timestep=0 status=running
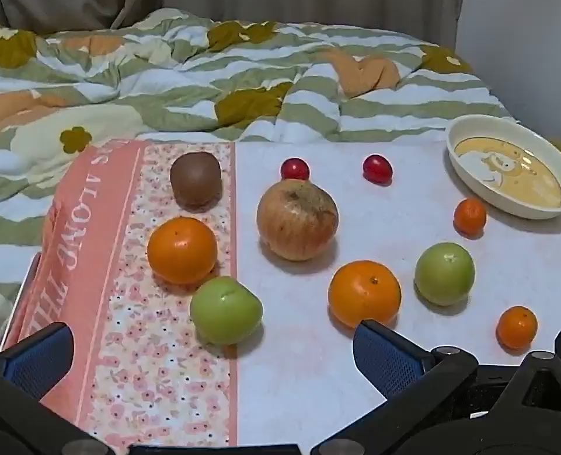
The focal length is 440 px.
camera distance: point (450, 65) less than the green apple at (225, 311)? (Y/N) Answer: N
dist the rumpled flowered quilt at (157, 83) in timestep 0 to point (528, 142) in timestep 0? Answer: around 32.1 in
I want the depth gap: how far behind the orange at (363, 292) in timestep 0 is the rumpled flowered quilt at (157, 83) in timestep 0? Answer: around 25.9 in
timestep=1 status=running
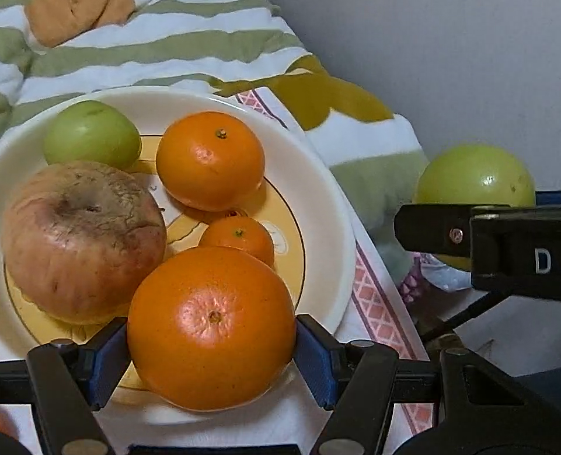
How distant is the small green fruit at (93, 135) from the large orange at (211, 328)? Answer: around 5.2 in
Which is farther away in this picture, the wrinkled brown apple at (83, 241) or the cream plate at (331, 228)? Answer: the cream plate
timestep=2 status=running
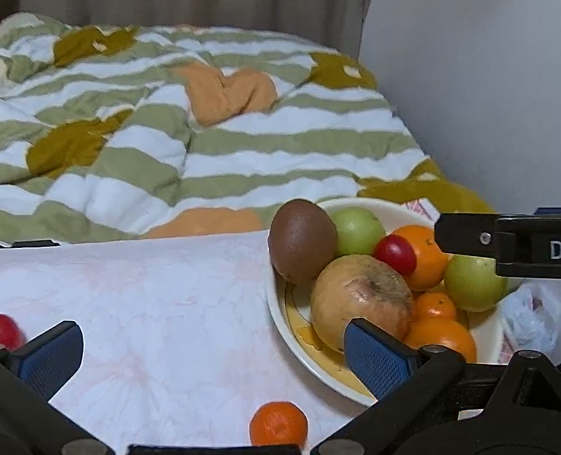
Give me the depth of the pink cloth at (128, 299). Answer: around 12.2 in
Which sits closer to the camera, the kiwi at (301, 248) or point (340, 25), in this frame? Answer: the kiwi at (301, 248)
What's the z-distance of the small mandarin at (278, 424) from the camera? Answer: around 9.4 in
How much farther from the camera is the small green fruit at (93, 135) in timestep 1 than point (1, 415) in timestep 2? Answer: 5.4 in
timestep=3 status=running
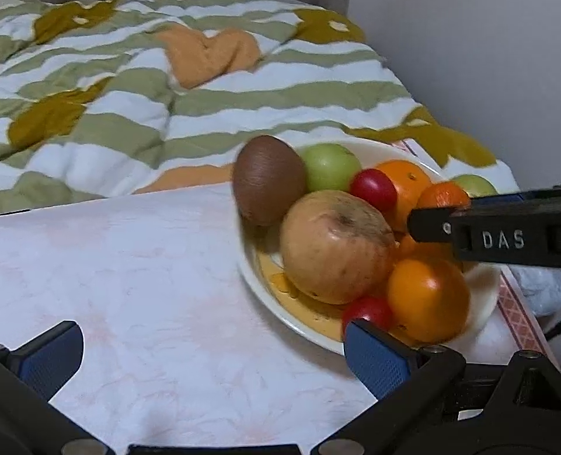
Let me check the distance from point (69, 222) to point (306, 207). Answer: around 7.3 in
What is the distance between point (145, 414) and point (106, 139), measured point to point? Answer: around 18.1 in
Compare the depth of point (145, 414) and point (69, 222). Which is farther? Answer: point (69, 222)
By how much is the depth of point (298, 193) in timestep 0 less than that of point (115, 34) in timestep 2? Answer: 27.6 in
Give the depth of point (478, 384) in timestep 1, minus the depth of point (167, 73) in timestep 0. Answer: -35.2 in
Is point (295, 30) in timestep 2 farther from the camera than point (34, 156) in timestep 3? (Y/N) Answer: Y
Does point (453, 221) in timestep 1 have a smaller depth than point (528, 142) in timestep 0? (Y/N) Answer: Y
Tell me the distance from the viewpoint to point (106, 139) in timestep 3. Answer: around 22.9 in
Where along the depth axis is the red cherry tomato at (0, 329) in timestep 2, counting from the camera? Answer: around 9.5 in
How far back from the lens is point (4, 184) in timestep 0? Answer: around 28.8 in
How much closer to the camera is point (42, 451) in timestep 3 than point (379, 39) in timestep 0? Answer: 49.7 in
